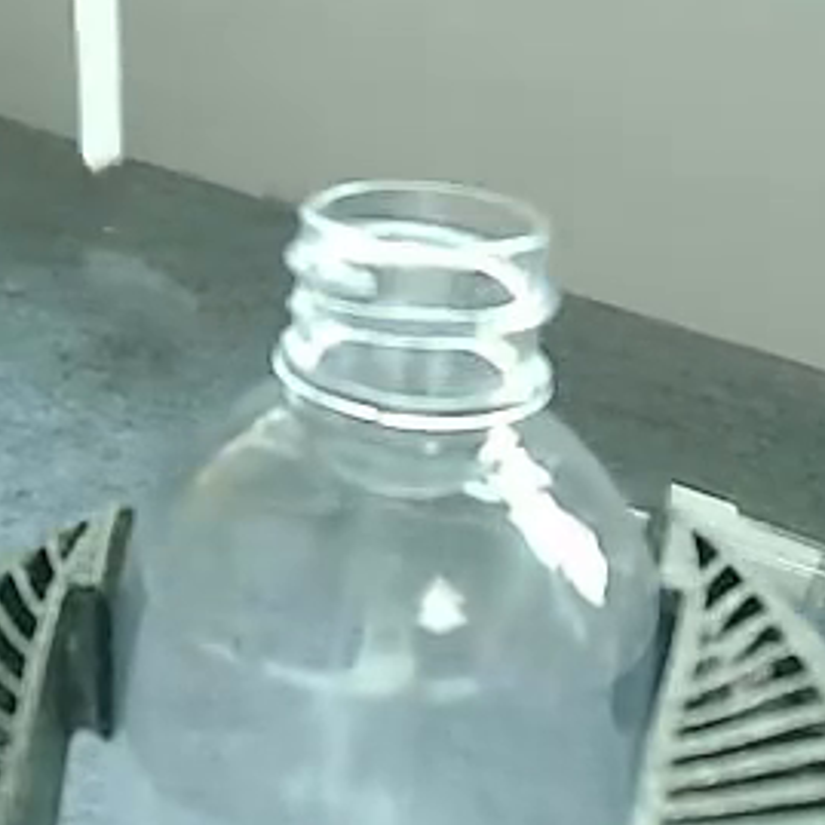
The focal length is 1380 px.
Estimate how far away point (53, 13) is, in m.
0.557
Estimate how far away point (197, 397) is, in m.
0.404
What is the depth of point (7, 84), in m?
0.583
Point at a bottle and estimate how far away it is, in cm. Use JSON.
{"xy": [391, 599], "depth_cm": 10.2}
